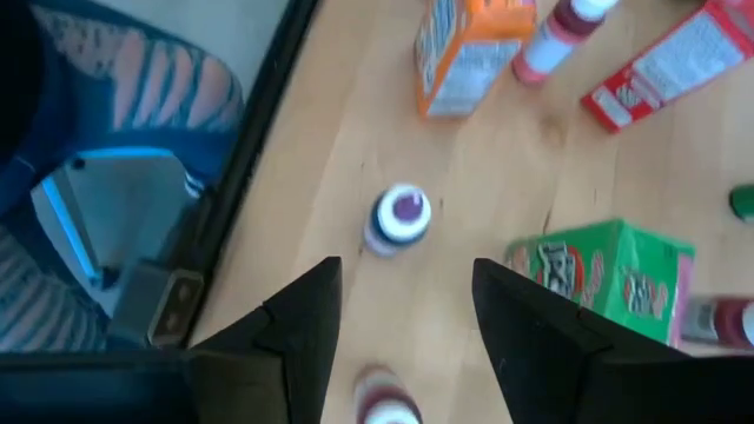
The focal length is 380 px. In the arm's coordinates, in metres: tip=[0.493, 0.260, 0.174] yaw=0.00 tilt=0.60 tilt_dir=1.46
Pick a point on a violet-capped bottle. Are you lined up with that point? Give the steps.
Violet-capped bottle: pixel (401, 218)
Where the gripper would land if lowered vertically: (371, 291)
Gap right in the picture ≈ 0.009 m
Gap up in the picture ≈ 0.035 m
Picture right, in the arm's axes = (cos(yaw), sin(yaw)) = (cos(0.00), sin(0.00)) = (1.000, 0.000)
Picture up, in the arm's axes = (-sin(yaw), cos(yaw)) = (0.000, 1.000)
Move = gap right * picture right + gap up * picture up = 0.009 * (1.000, 0.000) + 0.035 * (0.000, 1.000) = (0.009, 0.035) m
Target = tip + move = (0.493, 0.260) + (0.009, 0.035) = (0.502, 0.295) m
Length of the move = sqrt(0.009^2 + 0.035^2) = 0.036 m
Lined up (within 0.02 m)? 0.036 >= 0.02, so no
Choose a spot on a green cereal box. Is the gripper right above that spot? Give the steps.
Green cereal box: pixel (601, 277)
Where the gripper would land if lowered vertically: (371, 291)
Gap right in the picture ≈ 0.107 m
Gap up in the picture ≈ 0.004 m
Picture right, in the arm's axes = (cos(yaw), sin(yaw)) = (cos(0.00), sin(0.00)) = (1.000, 0.000)
Picture up, in the arm's axes = (-sin(yaw), cos(yaw)) = (0.000, 1.000)
Move = gap right * picture right + gap up * picture up = 0.107 * (1.000, 0.000) + 0.004 * (0.000, 1.000) = (0.107, 0.004) m
Target = tip + move = (0.493, 0.260) + (0.107, 0.004) = (0.600, 0.264) m
Length of the move = sqrt(0.107^2 + 0.004^2) = 0.107 m
Lined up (within 0.02 m)? 0.107 >= 0.02, so no
